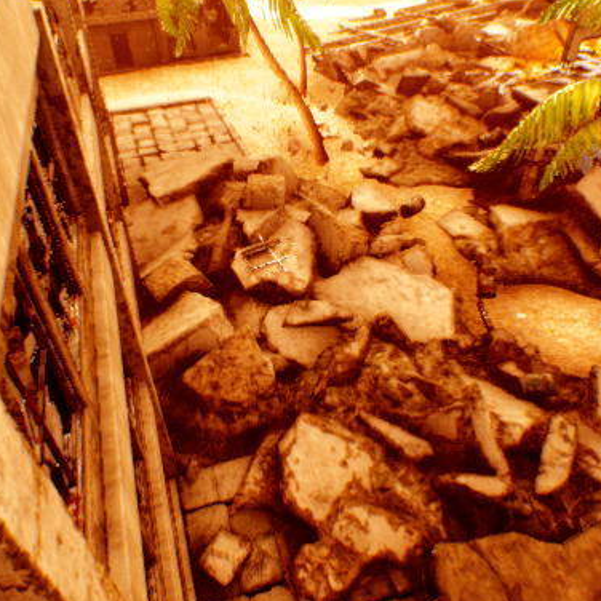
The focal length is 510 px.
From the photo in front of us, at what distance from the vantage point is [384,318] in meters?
12.8

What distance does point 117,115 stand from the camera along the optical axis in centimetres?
2455

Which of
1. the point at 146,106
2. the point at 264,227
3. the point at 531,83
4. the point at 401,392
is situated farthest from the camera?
the point at 146,106

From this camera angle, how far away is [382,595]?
942cm

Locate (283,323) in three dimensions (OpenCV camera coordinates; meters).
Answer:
(-0.44, 0.52, 12.25)

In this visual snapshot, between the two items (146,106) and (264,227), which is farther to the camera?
(146,106)

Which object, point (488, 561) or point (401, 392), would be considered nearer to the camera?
point (488, 561)

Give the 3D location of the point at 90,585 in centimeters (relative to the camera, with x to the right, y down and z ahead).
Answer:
(-89, 119, 215)

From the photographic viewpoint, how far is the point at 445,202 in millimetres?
18867

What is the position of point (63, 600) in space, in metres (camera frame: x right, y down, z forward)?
(-0.82, 1.03, 1.77)

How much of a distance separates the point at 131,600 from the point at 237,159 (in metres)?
17.2

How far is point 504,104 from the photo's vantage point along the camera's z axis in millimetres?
21435

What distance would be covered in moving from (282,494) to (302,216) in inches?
347

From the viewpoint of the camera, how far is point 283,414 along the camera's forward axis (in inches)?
449

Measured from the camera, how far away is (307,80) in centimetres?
2836

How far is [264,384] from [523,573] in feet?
18.7

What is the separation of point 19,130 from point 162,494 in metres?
5.45

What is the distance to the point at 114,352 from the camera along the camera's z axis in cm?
516

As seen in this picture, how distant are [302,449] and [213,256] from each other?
6187 millimetres

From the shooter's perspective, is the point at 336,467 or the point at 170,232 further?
the point at 170,232

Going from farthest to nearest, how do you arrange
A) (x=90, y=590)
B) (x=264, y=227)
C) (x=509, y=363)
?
(x=264, y=227) > (x=509, y=363) > (x=90, y=590)

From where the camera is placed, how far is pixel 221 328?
10.8 m

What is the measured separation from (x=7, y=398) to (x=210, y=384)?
6964 millimetres
